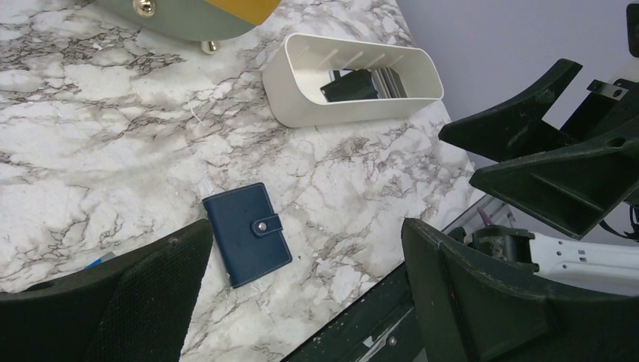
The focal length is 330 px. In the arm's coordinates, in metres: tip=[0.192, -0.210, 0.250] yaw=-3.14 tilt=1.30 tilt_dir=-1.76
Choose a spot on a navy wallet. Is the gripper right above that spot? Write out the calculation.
Navy wallet: at (243, 216)
Where the gripper would land: (181, 273)
Error right in the image ≈ 0.053 m
Error up in the image ≈ 0.064 m
Image right, in the arm's axes = (cos(yaw), sin(yaw)) = (cos(-3.14), sin(-3.14)) = (-1.000, -0.002)
Image up, in the arm's axes = (-sin(yaw), cos(yaw)) = (0.002, -1.000)
Move = error right · image right + error up · image up = 0.053 · (-1.000, -0.002) + 0.064 · (0.002, -1.000) = (-0.053, -0.064) m
Goal = tip + move = (0.192, -0.210) + (-0.053, -0.064) = (0.139, -0.274) m
Distance to move = √((-0.053)² + (-0.064)²) = 0.083 m
Lined up (within 0.02 m)? 0.083 ≥ 0.02, so no
